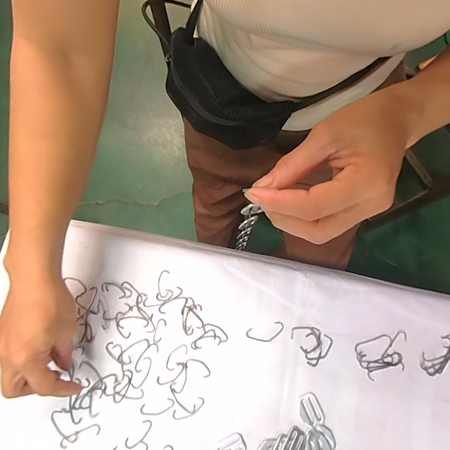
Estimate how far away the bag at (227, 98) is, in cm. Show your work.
Edge pixels: (171, 37), (287, 119)
True span ≈ 19.0 cm
Span in pixels = √((287 - 171)² + (119 - 37)²) = 142 px
Focal length ≈ 280 px
Distance = focal length · true span / span in pixels = 280 · 19.0 / 142 = 37.5 cm
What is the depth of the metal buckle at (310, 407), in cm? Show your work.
Edge pixels: (311, 392), (311, 425)
True span ≈ 3.7 cm
Span in pixels = 425 - 392 = 33 px
Distance = focal length · true span / span in pixels = 280 · 3.7 / 33 = 31.4 cm
